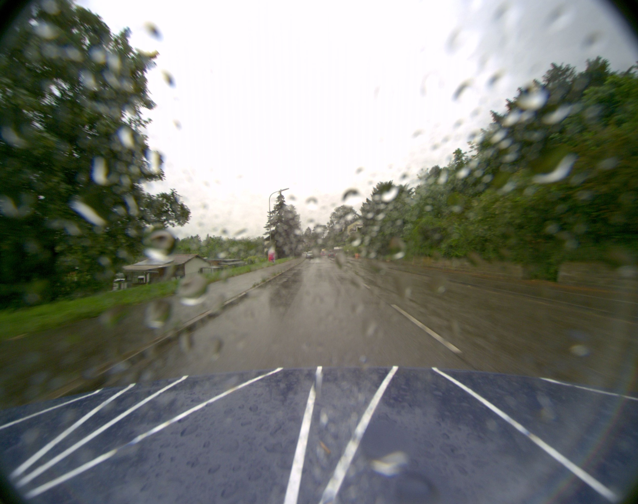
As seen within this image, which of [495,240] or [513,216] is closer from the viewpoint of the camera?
[513,216]

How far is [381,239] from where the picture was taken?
33708mm

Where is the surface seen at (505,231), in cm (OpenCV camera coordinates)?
(878, -106, 1059)

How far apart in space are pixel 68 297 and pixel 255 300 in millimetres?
7617

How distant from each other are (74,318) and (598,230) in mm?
14481

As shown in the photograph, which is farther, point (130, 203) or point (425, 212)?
point (425, 212)

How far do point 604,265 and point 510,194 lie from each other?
16.0 ft

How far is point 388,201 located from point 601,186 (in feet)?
110

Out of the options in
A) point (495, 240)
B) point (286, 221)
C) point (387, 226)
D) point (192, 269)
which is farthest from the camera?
point (286, 221)

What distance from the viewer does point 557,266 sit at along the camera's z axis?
28.9 feet

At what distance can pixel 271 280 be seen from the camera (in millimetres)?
12577

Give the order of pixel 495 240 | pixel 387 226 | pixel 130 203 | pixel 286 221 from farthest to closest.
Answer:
pixel 286 221
pixel 387 226
pixel 495 240
pixel 130 203

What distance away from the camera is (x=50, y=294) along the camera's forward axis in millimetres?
9084

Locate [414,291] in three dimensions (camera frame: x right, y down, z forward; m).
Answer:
(3.80, 1.50, 9.01)

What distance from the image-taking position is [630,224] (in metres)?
6.51

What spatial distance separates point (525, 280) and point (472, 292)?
370 centimetres

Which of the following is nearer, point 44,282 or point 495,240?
point 44,282

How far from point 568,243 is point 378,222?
90.9 feet

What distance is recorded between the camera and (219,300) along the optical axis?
24.7 feet

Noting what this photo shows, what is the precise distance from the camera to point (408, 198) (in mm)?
37086

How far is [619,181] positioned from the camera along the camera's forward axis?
6504 millimetres

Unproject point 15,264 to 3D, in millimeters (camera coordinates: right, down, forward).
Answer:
(-10959, 349, 8044)

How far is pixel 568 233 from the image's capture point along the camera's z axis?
27.0 feet
